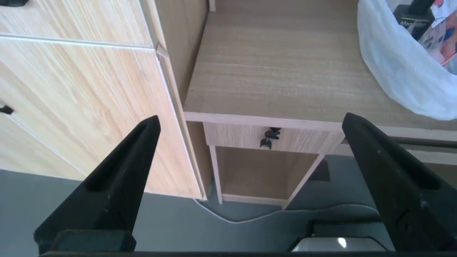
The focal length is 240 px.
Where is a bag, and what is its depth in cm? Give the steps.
Pixel: (418, 83)
Edge pixels: (380, 85), (421, 46)
Size in pixels = √((421 − 380)² + (85 − 46)²) = 57 px
Physical size ≈ 8.7 cm
Distance = focal length × physical size / size in pixels = 240 × 8.7 / 57 = 36.6 cm
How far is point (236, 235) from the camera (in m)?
0.969
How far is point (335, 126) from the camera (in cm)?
41.4
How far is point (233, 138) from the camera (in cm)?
50.6
